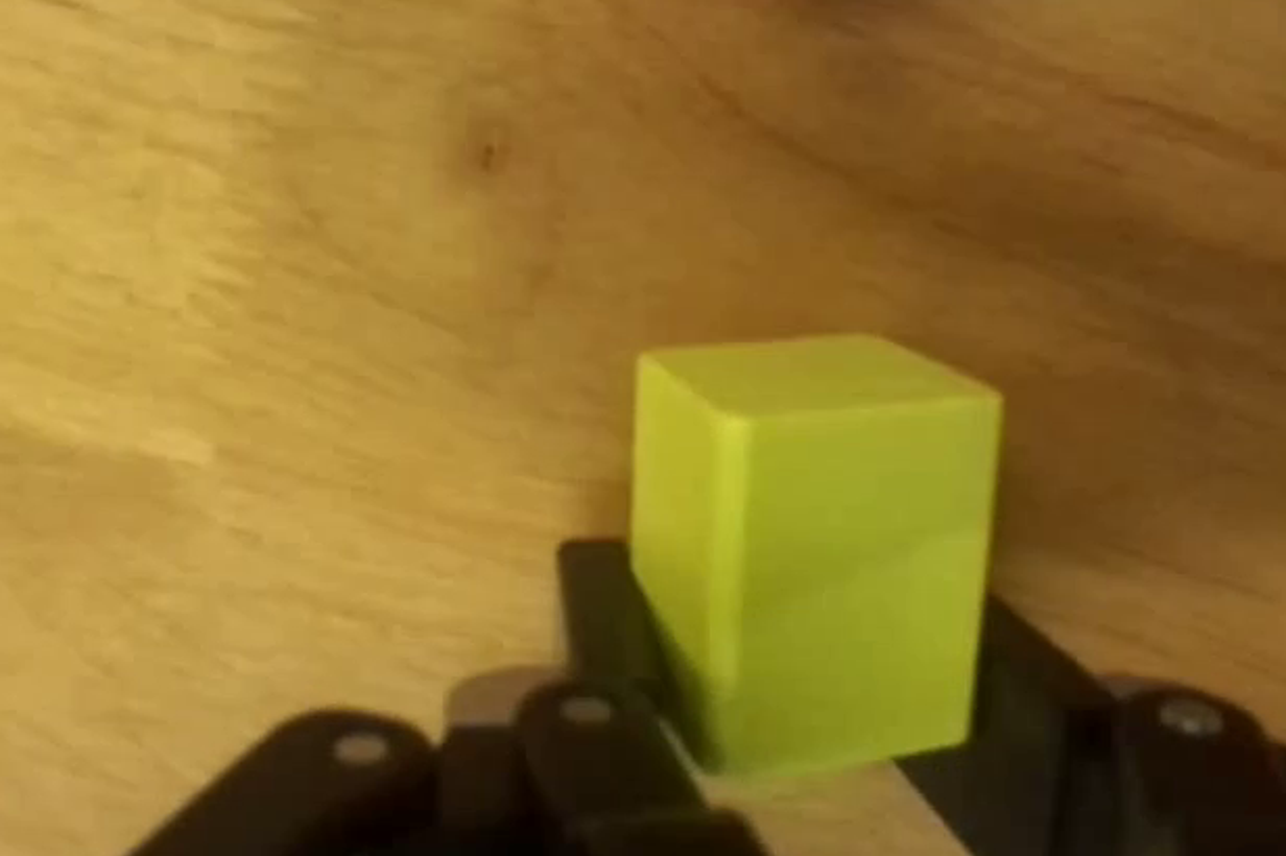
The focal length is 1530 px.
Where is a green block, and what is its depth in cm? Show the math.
Position in the image: (815, 441)
Endpoints: (633, 555), (986, 555)
Size in the image = 986 - 633 = 353 px
True size ≈ 3.4 cm
Distance = focal length * true size / size in the image = 1530 * 3.4 / 353 = 14.7 cm
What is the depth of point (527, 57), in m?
0.160
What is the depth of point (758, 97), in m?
0.158
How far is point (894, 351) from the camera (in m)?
0.156
